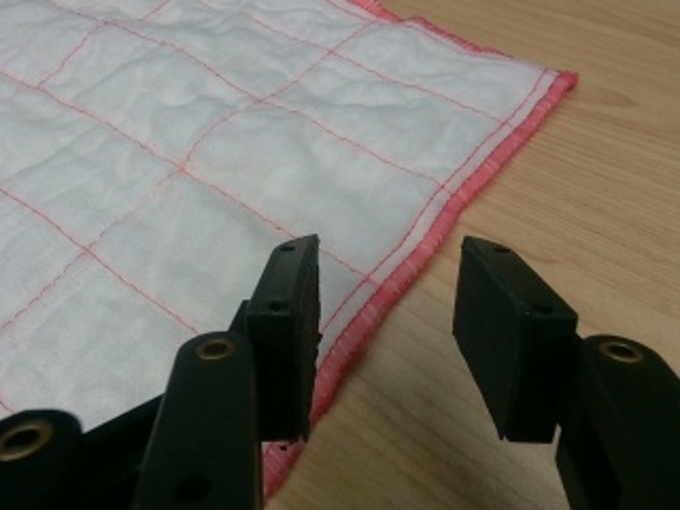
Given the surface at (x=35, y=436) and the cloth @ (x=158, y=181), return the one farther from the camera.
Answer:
The cloth @ (x=158, y=181).
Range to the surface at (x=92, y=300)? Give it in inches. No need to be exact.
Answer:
6 inches.
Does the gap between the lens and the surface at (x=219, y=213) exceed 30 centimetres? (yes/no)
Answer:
No.
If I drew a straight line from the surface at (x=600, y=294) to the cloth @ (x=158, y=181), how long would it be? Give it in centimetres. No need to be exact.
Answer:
16 centimetres.
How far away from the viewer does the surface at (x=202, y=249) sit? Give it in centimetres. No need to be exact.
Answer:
16 centimetres.
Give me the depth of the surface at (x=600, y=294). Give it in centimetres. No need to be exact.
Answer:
15 centimetres.
